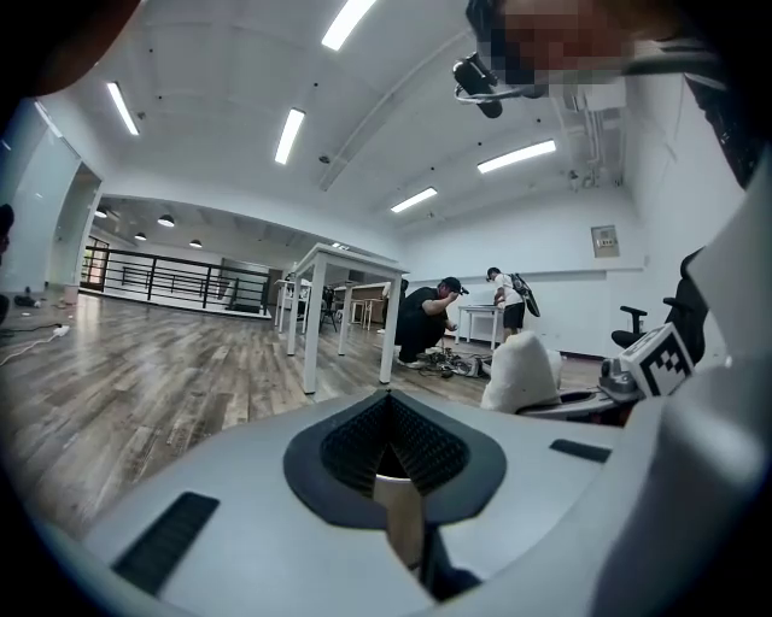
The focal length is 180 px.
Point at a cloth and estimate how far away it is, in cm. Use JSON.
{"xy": [518, 374], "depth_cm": 14.8}
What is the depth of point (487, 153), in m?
2.408
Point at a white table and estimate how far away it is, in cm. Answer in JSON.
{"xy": [317, 317], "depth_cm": 86.3}
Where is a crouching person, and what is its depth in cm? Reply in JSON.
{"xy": [426, 324], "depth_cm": 155.6}
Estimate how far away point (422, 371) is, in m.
1.437
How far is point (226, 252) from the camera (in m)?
4.024
